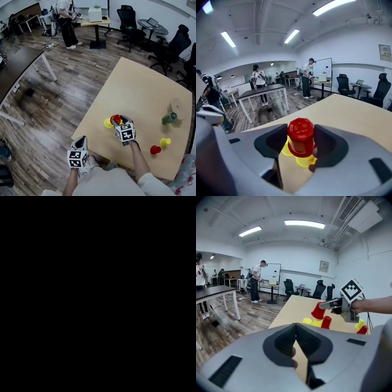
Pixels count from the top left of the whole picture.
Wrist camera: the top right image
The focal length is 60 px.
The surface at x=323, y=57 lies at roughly 234 centimetres from the camera.
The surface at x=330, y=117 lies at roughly 31 centimetres from the camera.
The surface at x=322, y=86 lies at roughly 198 centimetres from the camera.
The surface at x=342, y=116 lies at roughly 29 centimetres from the camera.
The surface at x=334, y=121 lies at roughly 27 centimetres from the camera.
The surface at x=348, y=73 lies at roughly 165 centimetres from the camera.
